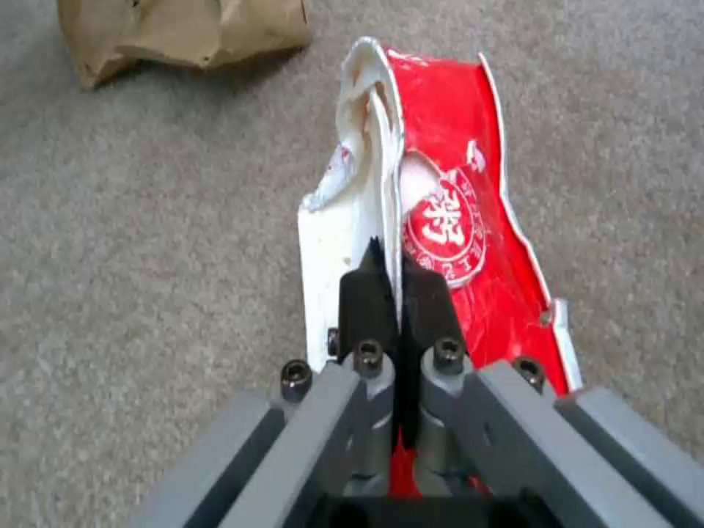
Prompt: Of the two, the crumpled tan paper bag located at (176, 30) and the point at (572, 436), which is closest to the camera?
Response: The point at (572, 436).

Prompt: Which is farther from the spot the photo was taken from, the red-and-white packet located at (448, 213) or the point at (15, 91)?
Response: The point at (15, 91).

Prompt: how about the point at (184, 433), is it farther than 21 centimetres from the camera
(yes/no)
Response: No.

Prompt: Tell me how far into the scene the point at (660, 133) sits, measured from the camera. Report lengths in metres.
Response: 0.188 metres.

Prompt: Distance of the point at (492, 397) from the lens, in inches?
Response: 2.9 inches.

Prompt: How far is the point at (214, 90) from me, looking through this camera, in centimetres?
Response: 22.6 centimetres.

